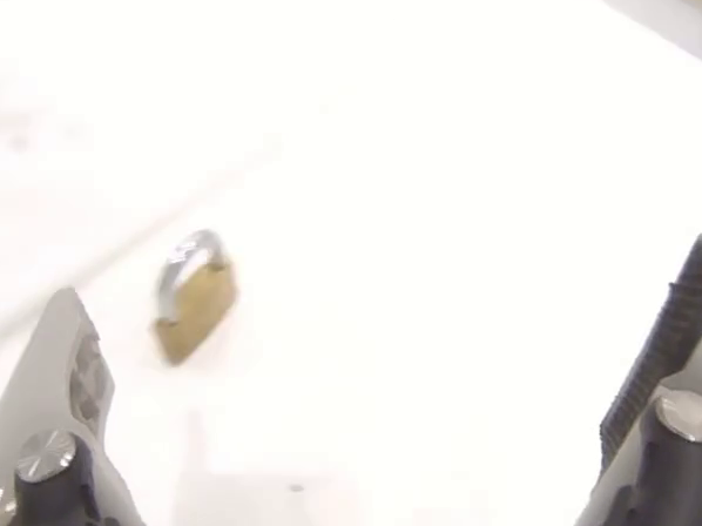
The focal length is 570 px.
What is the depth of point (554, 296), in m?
0.297
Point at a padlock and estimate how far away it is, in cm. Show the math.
Location: (196, 295)
Edge pixels: (156, 335), (224, 253)
Size in the image = √((224 − 156)² + (335 − 253)²) = 107 px
True size ≈ 4.2 cm
Depth = focal length × true size ÷ size in the image = 570 × 4.2 ÷ 107 = 22.4 cm
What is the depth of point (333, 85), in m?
0.357
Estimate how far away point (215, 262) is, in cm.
23.0
